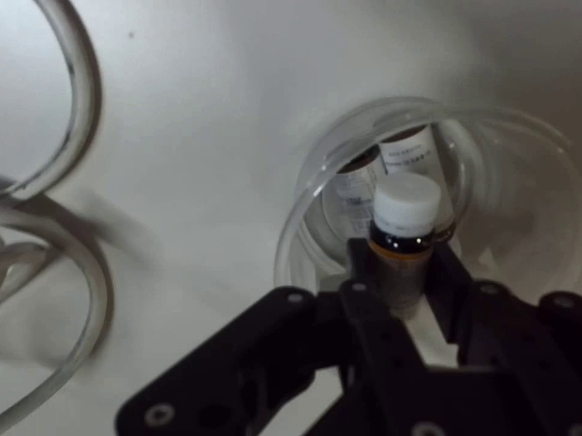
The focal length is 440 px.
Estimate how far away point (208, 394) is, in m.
0.086
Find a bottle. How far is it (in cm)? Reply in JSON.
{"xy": [407, 194], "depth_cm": 14.8}
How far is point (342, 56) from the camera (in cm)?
19.2
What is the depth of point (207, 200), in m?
0.215
